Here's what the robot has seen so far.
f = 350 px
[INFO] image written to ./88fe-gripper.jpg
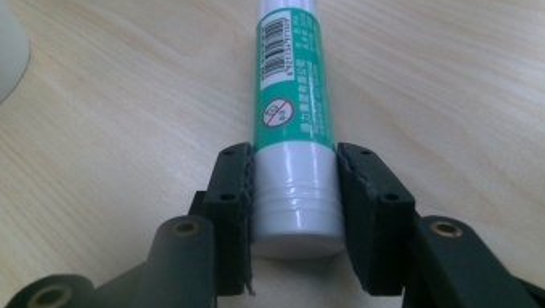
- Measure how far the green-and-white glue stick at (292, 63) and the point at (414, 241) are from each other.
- 6.9 cm
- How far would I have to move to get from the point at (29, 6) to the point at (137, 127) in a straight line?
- 9.6 cm
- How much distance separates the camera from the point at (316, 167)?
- 9.0 cm
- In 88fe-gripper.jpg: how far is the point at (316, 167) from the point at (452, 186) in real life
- 5.6 cm
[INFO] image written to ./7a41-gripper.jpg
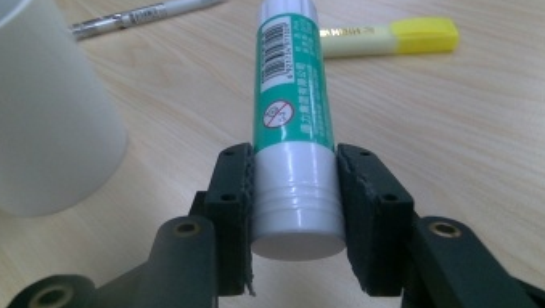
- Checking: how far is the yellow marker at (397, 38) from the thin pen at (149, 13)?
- 19.6 cm
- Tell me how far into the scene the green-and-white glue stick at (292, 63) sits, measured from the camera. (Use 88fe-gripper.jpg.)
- 11.6 cm
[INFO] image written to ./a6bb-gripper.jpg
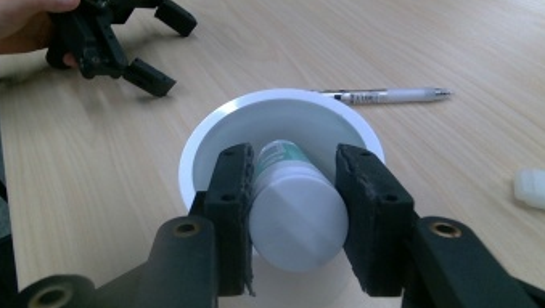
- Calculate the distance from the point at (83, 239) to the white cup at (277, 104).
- 16.7 cm
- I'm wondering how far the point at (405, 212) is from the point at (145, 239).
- 20.0 cm
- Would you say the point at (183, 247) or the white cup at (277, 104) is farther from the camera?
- The white cup at (277, 104)
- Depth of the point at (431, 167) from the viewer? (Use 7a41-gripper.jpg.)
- 18.3 cm
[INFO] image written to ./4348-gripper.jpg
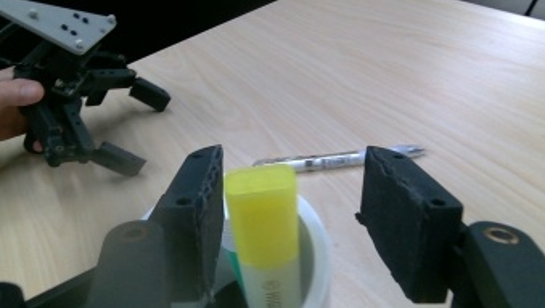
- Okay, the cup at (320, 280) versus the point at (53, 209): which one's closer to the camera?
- The cup at (320, 280)
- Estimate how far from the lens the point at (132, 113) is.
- 38.8 cm
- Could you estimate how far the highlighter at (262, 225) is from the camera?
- 10.3 cm
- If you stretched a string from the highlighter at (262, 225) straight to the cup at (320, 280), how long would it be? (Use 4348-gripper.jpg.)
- 3.5 cm
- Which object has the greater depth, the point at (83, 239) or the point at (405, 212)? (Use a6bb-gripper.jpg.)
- The point at (83, 239)
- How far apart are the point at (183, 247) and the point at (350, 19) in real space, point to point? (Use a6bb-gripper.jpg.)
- 36.4 cm
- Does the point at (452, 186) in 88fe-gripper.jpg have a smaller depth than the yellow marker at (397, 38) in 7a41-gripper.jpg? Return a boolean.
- True
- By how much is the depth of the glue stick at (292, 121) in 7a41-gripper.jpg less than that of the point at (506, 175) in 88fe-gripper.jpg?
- 2.1 cm
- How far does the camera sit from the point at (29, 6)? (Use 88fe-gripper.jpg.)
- 16.3 cm
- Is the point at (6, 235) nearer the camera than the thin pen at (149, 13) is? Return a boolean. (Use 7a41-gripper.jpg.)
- True
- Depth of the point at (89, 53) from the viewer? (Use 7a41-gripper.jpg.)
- 26.9 cm
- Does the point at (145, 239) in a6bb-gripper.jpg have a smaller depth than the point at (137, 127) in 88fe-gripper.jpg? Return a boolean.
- False
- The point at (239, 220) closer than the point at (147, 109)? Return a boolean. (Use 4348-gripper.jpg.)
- True
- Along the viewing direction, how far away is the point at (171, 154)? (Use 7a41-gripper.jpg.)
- 20.1 cm
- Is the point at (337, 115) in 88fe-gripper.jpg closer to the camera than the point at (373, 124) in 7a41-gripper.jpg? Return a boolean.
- True
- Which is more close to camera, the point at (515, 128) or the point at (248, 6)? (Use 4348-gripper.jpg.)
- The point at (515, 128)
